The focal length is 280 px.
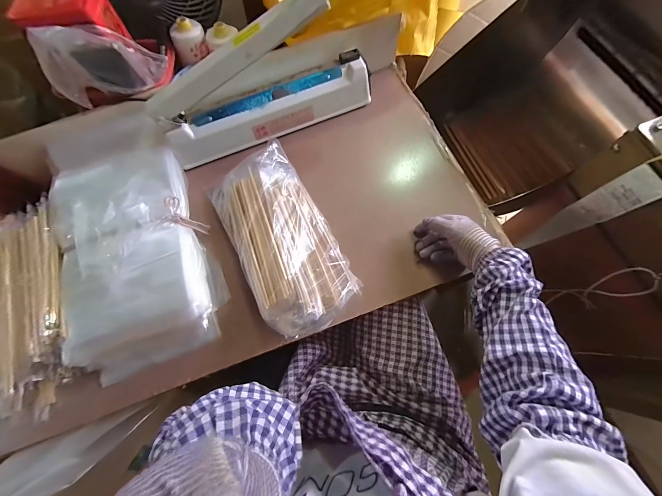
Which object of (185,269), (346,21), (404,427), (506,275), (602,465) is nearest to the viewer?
(602,465)

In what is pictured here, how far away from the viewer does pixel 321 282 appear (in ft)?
1.45

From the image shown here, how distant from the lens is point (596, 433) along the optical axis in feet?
0.83

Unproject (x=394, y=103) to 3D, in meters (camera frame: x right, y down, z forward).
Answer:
(0.142, -0.326, 0.632)

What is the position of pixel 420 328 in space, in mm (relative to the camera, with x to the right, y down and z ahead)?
(156, 141, 491)

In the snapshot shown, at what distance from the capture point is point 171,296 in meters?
0.44

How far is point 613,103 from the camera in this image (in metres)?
0.61

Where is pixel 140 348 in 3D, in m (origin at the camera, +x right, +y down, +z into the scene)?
(-0.299, 0.158, 0.441)

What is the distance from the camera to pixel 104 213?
0.47m

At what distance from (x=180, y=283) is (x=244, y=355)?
0.510ft

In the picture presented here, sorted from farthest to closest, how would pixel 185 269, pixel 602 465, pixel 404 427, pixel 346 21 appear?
pixel 346 21, pixel 185 269, pixel 404 427, pixel 602 465

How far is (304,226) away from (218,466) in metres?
0.39

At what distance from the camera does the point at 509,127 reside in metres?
0.72

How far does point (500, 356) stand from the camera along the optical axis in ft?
1.08

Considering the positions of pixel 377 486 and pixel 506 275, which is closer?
pixel 377 486

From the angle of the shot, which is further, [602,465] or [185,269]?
[185,269]

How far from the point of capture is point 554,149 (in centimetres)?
69.2

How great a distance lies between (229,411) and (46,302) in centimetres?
45.5

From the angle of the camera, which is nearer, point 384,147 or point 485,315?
point 485,315

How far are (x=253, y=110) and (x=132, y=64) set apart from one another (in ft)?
0.71

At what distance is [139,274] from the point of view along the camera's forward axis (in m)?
0.45

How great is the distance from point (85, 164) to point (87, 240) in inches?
6.67

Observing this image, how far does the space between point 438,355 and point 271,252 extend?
0.34m
